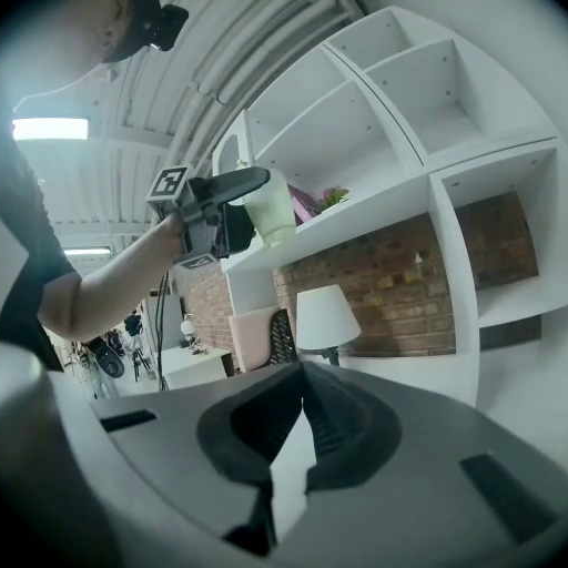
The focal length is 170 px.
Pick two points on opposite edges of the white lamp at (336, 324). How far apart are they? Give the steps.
Real size ≈ 18.6 cm
Edge pixels: (296, 324), (358, 324)
Size in the image = 358 - 296 = 62 px
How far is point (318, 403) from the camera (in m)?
0.09
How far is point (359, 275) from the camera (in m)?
0.61
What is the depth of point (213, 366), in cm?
123.8
